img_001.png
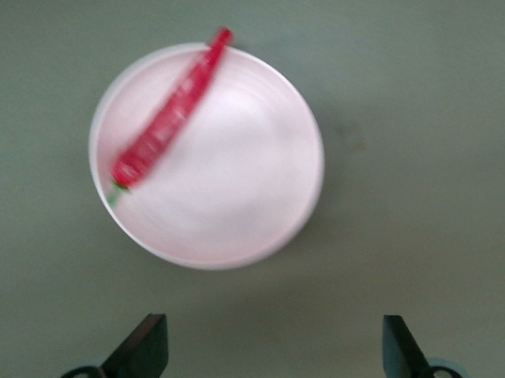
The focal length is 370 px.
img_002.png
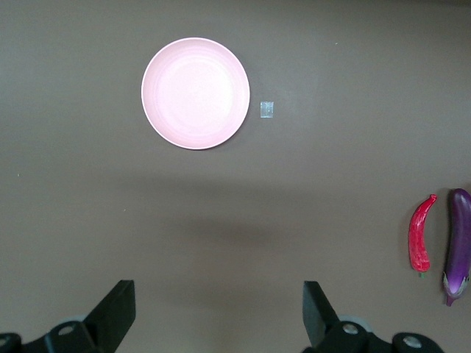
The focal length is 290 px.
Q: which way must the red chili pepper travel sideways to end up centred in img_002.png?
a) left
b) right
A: a
